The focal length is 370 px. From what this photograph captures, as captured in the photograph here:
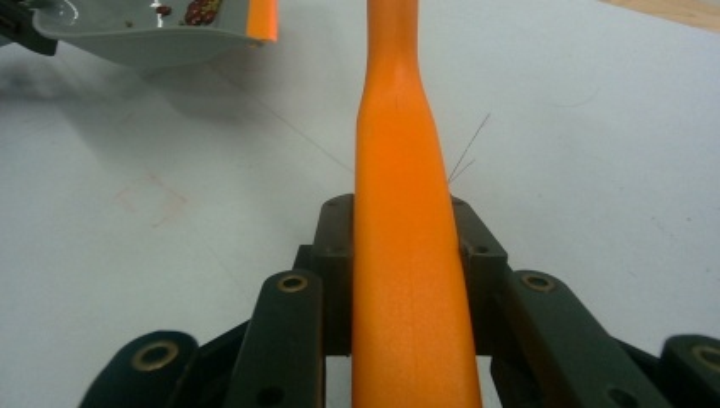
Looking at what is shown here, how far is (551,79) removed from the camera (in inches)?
10.66

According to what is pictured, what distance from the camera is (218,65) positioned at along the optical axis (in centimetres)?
31.6

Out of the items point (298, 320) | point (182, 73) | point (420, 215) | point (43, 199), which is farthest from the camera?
point (182, 73)

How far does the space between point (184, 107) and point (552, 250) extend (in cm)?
27.0

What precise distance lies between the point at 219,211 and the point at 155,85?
0.527 feet

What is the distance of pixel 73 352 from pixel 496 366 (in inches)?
7.55

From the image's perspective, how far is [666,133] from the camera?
22.9cm

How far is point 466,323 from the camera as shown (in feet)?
0.227

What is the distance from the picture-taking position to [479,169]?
223 millimetres

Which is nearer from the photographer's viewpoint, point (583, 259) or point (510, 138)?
point (583, 259)

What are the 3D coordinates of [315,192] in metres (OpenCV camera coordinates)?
(-0.026, -0.006, 0.221)

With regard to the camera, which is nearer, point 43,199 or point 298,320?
point 298,320

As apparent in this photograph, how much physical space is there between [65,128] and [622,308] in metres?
0.375

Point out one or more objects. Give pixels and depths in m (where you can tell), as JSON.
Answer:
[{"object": "brush", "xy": [399, 170], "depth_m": 0.089}, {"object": "dustpan", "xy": [160, 33]}]

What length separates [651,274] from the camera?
17.5 cm

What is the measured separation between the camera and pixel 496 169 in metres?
0.222

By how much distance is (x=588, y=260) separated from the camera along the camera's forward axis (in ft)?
0.596

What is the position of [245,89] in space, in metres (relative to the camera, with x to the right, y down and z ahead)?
(-0.090, -0.090, 0.292)
